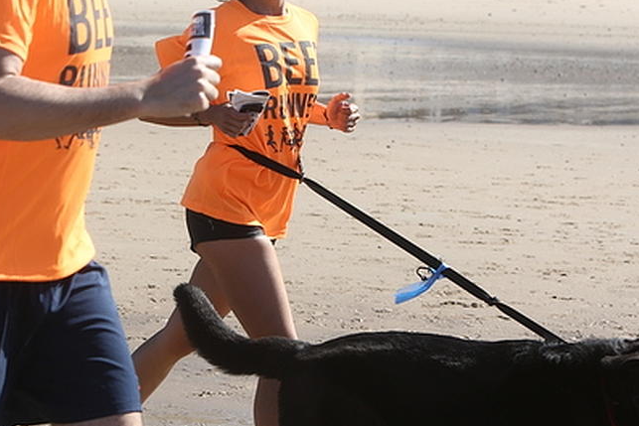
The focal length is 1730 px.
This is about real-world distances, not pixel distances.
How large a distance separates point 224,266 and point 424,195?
6.47 meters

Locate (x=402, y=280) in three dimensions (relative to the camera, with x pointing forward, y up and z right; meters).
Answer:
(8.65, -0.33, 0.41)

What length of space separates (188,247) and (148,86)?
6146mm

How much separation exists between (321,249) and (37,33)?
20.6ft

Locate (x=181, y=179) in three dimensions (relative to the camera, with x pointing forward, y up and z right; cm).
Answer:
(1200, 23, -96)

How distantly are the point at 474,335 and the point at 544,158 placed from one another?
20.5 feet

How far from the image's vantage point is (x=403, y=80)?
67.3ft

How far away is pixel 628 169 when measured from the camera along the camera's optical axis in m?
13.1

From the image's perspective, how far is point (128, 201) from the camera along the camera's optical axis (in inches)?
431

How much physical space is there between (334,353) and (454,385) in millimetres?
350

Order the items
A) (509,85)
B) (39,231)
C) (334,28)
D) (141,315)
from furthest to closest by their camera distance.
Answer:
(334,28)
(509,85)
(141,315)
(39,231)

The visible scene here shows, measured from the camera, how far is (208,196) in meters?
5.20

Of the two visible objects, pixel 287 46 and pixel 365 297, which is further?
pixel 365 297

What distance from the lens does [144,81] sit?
324 centimetres

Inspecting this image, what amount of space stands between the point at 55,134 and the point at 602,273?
604 cm

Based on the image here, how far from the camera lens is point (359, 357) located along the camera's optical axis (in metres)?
4.44

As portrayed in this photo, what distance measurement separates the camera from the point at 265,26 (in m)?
5.45

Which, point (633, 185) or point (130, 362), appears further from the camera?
point (633, 185)

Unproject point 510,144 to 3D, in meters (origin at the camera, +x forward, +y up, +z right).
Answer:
(14.62, 0.58, 1.60)

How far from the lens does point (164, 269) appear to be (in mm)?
8794

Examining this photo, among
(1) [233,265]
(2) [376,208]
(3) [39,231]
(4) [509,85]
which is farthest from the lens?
(4) [509,85]

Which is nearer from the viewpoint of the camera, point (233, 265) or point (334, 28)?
point (233, 265)

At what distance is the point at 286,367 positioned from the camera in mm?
4508
